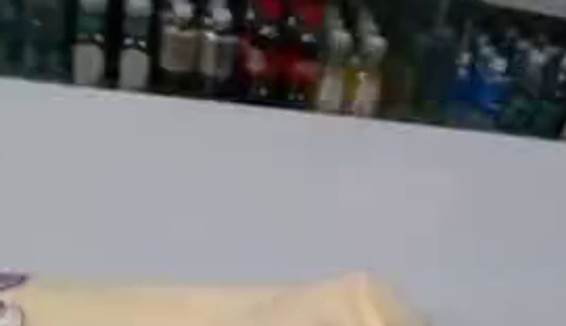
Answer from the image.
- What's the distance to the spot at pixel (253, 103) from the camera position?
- 52.3 in
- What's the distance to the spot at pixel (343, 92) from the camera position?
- 53.1 in
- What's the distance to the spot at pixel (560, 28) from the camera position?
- 59.3 in
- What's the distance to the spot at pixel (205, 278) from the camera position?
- 13.4 in
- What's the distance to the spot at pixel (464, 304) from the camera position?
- 14.0 in
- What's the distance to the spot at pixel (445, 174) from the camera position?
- 18.6 in
